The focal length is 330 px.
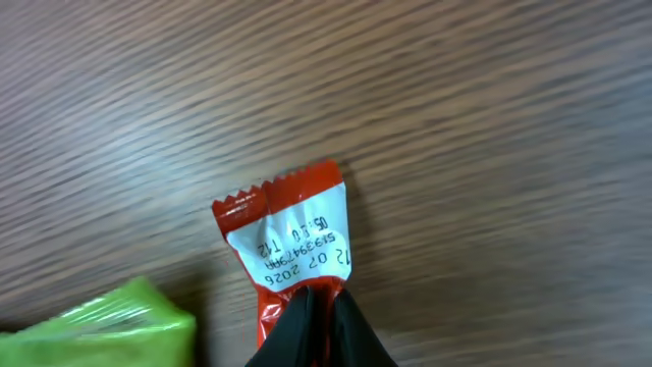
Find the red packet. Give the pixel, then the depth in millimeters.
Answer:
(290,240), 89 millimeters

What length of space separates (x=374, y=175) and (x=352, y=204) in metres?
0.01

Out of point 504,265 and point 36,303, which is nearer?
point 504,265

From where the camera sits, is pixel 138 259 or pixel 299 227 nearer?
pixel 299 227

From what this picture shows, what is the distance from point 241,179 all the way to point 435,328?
7.1 centimetres

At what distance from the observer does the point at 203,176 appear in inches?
3.99

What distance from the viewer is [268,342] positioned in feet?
0.21

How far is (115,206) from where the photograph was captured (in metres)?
0.11

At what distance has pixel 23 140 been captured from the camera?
4.40 inches

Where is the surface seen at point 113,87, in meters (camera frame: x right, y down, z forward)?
(-0.066, -0.030, 0.103)

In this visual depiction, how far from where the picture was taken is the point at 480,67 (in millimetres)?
85

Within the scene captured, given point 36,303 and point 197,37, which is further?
point 36,303

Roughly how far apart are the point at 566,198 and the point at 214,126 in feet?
0.32

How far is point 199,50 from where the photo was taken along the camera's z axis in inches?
3.83

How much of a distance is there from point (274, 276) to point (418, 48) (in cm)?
7.2

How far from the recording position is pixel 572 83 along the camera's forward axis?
8.1cm

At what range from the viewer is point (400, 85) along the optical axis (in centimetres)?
8.8

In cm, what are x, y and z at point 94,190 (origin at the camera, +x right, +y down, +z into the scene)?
(-7.6, 0.3, 10.9)
